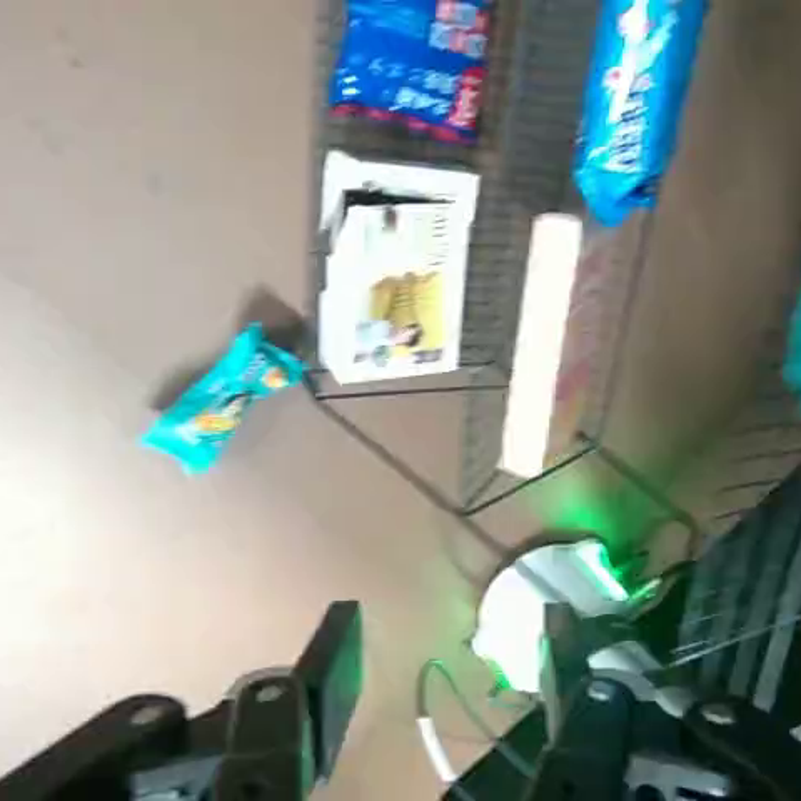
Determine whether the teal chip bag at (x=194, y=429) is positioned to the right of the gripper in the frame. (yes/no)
No.

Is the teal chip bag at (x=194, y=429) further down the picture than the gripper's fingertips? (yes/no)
No.

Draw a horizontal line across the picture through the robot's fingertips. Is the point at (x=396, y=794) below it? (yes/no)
Yes.

